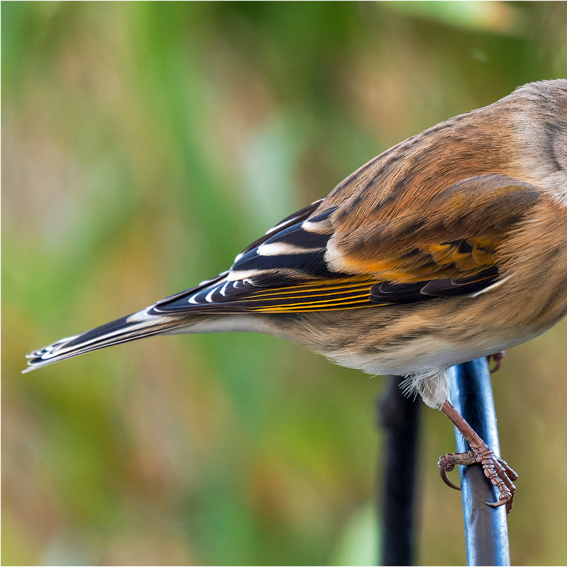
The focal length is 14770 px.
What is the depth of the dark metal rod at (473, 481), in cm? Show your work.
Opposite edges: (468, 361), (487, 565)
Physical size ≈ 3.6 cm
Apparent size = √((487 - 468)² + (565 - 361)²) = 205 px
Depth = focal length × physical size / apparent size = 14770 × 3.6 / 205 = 259.4 cm
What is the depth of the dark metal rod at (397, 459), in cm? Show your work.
Opposite edges: (400, 376), (392, 565)
Physical size ≈ 3.3 cm
Apparent size = √((400 - 392)² + (565 - 376)²) = 189 px
Depth = focal length × physical size / apparent size = 14770 × 3.3 / 189 = 257.9 cm
